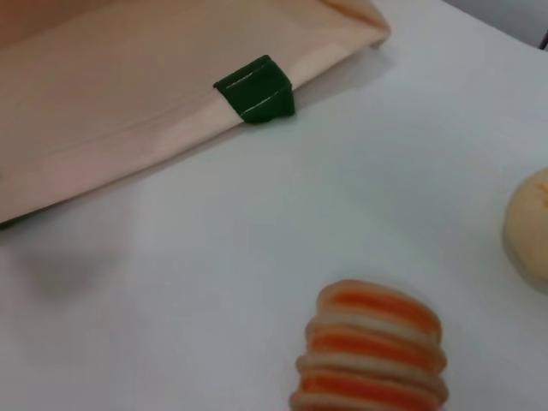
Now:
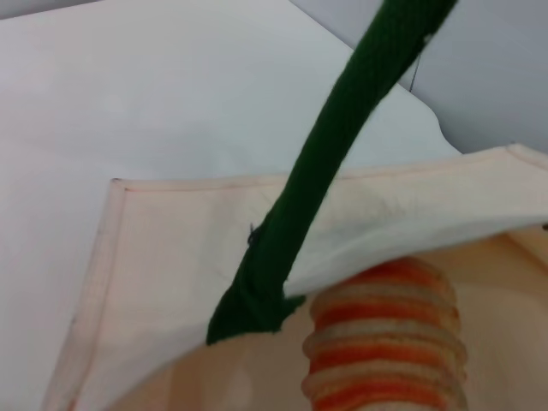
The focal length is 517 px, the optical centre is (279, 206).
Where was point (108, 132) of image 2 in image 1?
out of view
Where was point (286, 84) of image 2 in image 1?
out of view
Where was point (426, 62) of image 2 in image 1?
out of view
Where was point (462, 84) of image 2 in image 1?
out of view
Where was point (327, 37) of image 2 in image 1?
out of view
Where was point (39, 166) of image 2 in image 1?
out of view
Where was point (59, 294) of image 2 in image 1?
out of view
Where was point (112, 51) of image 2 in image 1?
out of view
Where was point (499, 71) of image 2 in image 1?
out of view
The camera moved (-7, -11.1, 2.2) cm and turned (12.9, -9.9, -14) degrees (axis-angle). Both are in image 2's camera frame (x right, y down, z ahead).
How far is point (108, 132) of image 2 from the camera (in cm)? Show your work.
In image 1: out of view, so can't triangulate
Depth ~ 44.6 cm
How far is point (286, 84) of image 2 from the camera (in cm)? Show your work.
In image 1: out of view, so can't triangulate
Depth ~ 54.2 cm
